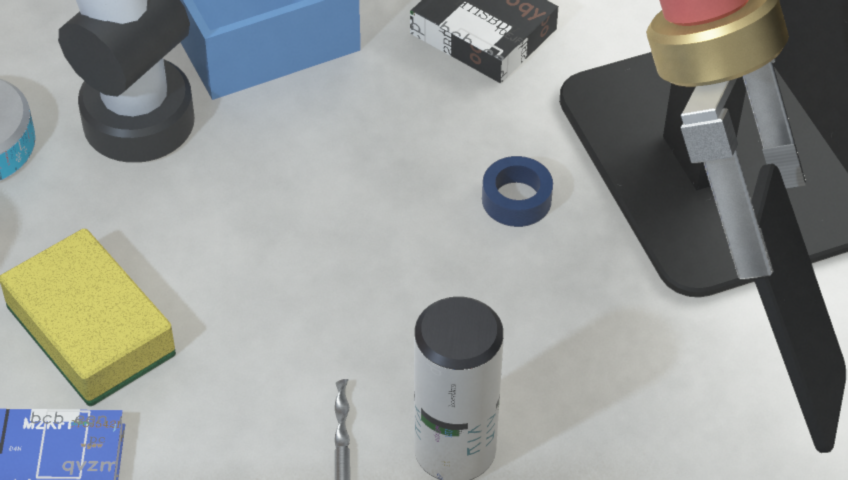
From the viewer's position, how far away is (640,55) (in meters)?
1.442

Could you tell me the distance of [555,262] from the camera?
52.40 inches

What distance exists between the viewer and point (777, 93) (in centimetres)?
105.8

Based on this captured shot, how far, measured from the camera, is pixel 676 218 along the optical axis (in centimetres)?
134.3

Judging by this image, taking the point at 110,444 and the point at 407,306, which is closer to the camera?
the point at 110,444

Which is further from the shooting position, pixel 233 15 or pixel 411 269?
pixel 233 15

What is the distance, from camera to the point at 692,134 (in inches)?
37.80

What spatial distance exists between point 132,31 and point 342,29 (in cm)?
18.9

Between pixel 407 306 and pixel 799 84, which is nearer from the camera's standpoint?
pixel 799 84

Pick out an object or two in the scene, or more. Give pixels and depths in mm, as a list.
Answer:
- phone (799, 312): 1054 mm

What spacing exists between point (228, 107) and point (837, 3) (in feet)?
1.590

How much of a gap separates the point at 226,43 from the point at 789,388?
1.542 feet

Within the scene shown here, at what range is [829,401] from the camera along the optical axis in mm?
1085

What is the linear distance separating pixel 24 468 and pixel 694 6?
1.719 ft

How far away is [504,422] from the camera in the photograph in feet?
4.094

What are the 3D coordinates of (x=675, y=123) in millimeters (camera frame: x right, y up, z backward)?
(179, 83, -1361)

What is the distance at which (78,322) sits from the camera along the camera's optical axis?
1.253 metres

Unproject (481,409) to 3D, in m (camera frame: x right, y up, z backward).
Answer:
(0.035, -0.102, -1.157)
